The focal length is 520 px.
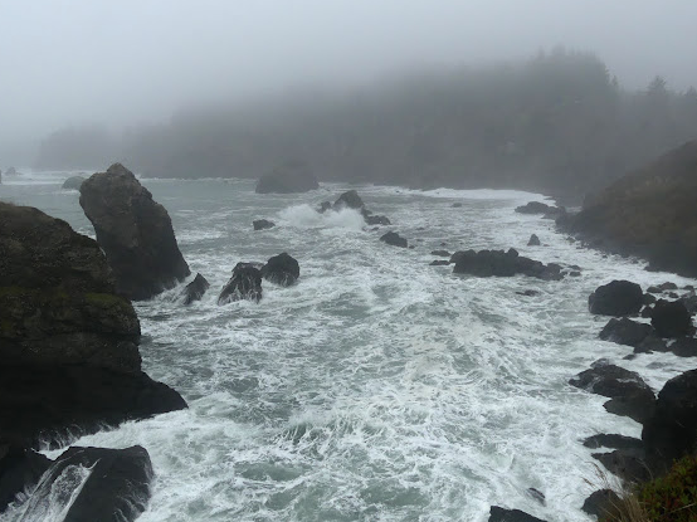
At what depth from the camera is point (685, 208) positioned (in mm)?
40546

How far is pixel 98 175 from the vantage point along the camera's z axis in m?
30.1

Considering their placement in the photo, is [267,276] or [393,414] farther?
[267,276]

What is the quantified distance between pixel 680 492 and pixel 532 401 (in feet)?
40.0

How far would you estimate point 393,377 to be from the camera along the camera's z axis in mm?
19590

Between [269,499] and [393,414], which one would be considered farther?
[393,414]

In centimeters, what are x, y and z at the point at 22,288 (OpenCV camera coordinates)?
(-1019, 88, 1627)

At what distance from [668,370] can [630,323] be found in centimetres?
394

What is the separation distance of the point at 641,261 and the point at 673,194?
34.7ft

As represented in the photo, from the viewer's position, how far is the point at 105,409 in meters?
16.4

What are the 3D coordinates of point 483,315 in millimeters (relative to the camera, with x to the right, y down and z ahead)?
(7101, 2855, 27059)

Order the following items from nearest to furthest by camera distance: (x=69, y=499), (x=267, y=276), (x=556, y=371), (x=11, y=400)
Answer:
(x=69, y=499) < (x=11, y=400) < (x=556, y=371) < (x=267, y=276)

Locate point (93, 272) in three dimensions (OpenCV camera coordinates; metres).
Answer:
(-8.79, 0.40, 17.97)

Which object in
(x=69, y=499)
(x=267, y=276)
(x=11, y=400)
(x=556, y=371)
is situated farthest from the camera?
(x=267, y=276)

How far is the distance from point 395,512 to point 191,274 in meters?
26.0

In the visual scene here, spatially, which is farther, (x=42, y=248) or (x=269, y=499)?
(x=42, y=248)

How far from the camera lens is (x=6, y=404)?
48.4 ft

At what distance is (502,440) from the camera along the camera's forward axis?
1536 cm

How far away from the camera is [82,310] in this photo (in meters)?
16.9

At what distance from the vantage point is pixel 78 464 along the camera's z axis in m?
13.2

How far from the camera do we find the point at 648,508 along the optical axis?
5.99 m

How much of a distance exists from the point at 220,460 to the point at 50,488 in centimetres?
418

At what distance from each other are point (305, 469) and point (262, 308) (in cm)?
1520
